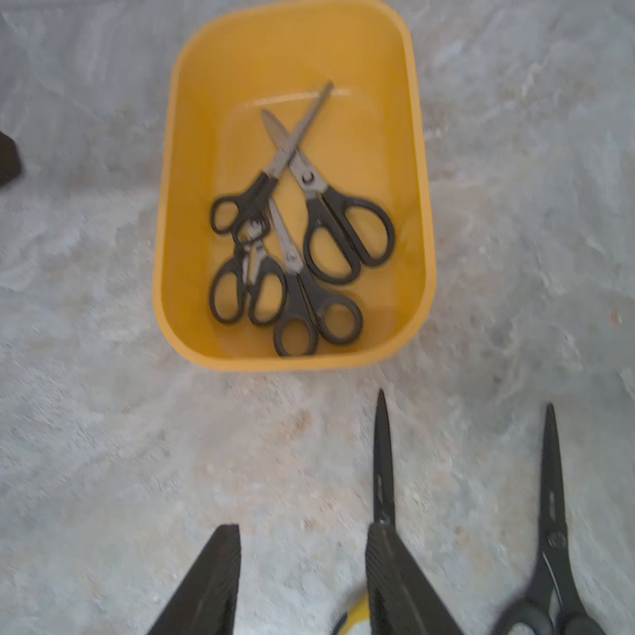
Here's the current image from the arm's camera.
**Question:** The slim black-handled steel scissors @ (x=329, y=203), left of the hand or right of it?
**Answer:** Right, I think.

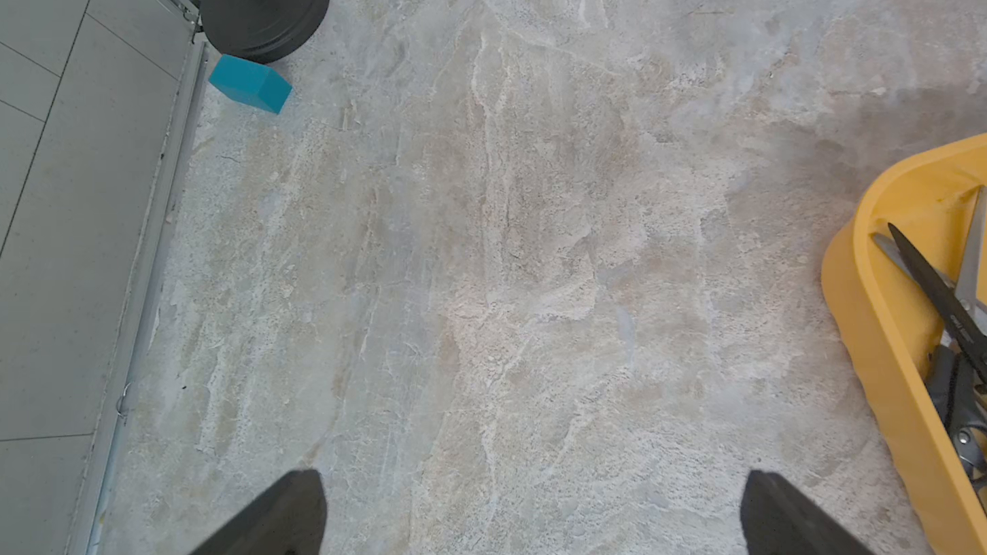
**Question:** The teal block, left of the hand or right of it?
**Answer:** Left, I think.

